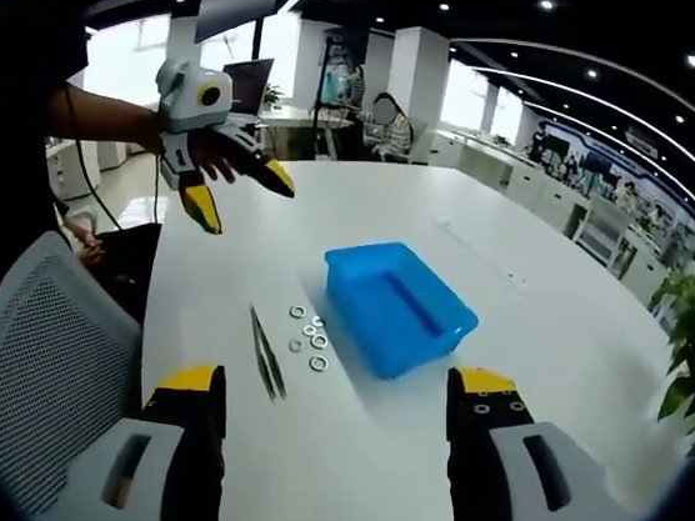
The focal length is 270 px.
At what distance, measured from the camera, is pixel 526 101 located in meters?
4.361

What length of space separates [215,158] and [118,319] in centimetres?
22.4

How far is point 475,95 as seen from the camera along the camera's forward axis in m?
4.251

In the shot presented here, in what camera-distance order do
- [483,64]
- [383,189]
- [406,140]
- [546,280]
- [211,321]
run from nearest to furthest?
[211,321] < [546,280] < [383,189] < [406,140] < [483,64]

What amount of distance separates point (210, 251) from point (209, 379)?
0.338m

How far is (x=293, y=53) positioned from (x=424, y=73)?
2113 millimetres

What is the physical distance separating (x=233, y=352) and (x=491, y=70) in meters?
5.911

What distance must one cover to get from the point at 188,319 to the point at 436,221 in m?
0.538

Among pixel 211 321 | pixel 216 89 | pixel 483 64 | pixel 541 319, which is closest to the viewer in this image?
pixel 216 89

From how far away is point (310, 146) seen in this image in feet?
7.205

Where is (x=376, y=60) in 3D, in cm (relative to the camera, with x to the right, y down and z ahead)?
(52.7, -335.4, 350.5)

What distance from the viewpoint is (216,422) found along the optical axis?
0.068 metres

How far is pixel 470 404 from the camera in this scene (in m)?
0.068

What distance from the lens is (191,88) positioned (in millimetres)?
182

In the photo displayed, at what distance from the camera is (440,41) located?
9.902 ft

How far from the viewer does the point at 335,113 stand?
2.131 meters

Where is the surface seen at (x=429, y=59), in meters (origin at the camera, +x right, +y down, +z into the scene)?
(1.351, -3.208, 3.190)

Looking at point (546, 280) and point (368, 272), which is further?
point (546, 280)

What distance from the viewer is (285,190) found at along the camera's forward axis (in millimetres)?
254

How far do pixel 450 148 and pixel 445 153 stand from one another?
12.6cm

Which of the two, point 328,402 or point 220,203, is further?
point 220,203

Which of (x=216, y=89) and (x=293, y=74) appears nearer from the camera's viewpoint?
(x=216, y=89)

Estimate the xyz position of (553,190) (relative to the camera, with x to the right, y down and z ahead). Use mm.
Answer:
(1905, -624, 1834)
